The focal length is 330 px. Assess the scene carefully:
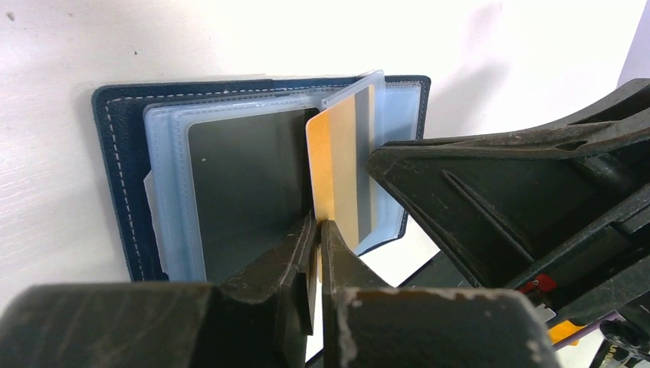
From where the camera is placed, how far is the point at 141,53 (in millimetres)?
96

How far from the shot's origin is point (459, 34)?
7.62 inches

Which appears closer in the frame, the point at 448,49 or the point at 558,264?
the point at 558,264

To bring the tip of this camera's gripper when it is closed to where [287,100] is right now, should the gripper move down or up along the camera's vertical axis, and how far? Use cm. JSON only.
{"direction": "up", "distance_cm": 4.9}

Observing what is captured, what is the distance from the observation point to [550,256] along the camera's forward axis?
0.12 metres

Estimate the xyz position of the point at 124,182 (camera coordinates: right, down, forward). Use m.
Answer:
(-0.063, -0.002, 0.102)

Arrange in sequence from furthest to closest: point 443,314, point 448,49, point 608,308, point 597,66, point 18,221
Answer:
point 597,66, point 448,49, point 608,308, point 18,221, point 443,314

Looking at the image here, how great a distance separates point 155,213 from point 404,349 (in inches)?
3.98

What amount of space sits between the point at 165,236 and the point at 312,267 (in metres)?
0.05

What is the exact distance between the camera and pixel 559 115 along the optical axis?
36.7 cm

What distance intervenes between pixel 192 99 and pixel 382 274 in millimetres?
176

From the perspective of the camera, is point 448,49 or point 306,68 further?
point 448,49

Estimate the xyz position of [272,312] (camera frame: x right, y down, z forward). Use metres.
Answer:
(-0.009, 0.019, 0.050)

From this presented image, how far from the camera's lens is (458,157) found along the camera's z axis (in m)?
0.14

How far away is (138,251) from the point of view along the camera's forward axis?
0.11 meters

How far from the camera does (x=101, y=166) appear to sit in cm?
10.0

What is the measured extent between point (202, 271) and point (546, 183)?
0.14 metres

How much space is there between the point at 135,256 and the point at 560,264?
15.5 centimetres

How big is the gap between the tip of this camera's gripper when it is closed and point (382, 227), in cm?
6.5

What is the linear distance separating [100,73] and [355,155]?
0.10 m

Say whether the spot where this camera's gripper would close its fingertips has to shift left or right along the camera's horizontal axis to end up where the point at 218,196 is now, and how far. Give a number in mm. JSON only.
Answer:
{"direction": "left", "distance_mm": 35}

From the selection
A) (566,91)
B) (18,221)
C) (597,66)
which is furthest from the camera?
(597,66)

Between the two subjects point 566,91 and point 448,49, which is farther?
point 566,91

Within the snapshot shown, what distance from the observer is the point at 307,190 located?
0.15 meters

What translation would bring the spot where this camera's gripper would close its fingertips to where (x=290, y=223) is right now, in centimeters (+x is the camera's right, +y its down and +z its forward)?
(-1.2, -0.1, -0.2)

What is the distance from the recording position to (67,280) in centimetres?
10.4

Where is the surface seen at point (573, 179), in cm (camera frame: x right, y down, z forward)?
(9.1, -0.3, 12.3)
